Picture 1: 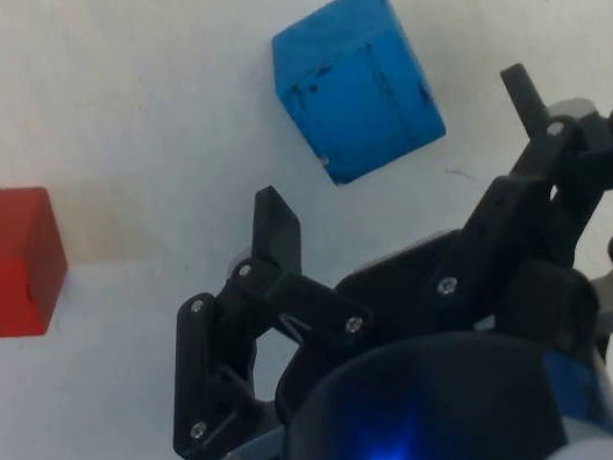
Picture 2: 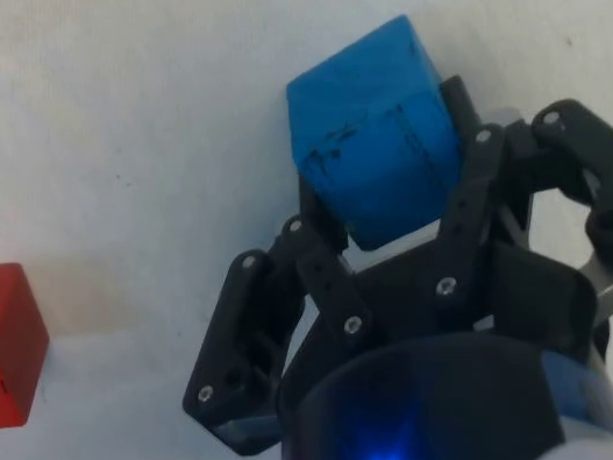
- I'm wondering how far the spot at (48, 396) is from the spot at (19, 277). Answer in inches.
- 3.5in.
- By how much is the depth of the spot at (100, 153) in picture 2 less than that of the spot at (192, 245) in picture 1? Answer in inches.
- 3.5in.
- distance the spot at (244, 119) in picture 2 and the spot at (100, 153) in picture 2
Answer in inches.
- 2.2in.
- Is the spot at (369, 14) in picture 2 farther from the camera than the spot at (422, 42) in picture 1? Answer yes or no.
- No.
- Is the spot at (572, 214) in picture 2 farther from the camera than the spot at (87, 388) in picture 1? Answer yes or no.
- No.
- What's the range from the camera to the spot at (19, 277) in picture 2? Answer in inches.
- 11.7in.
